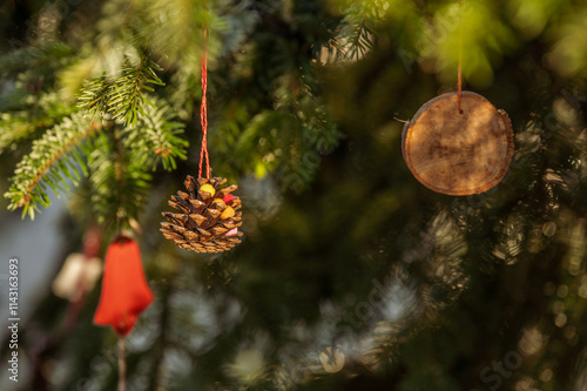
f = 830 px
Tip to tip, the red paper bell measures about 6.9 centimetres.
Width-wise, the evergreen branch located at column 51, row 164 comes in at 3.7 centimetres.
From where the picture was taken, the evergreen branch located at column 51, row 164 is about 54.0 centimetres away.
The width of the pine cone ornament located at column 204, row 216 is 5.0 centimetres.
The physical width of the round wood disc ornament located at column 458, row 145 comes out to 6.8 centimetres.
